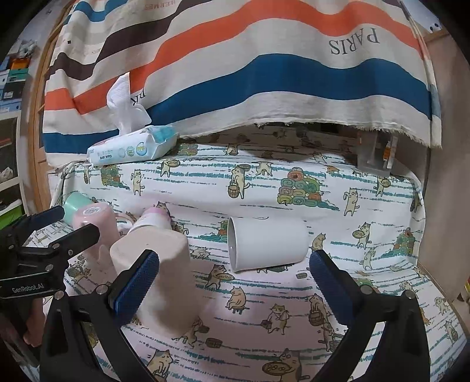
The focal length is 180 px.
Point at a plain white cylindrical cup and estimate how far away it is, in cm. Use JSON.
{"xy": [267, 245], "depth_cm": 22.8}
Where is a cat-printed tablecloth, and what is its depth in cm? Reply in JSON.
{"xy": [264, 323], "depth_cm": 16.6}
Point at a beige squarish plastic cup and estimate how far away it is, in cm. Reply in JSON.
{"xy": [172, 284], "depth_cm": 13.2}
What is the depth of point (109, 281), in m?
0.202
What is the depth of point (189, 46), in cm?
26.0
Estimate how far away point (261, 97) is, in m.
0.229
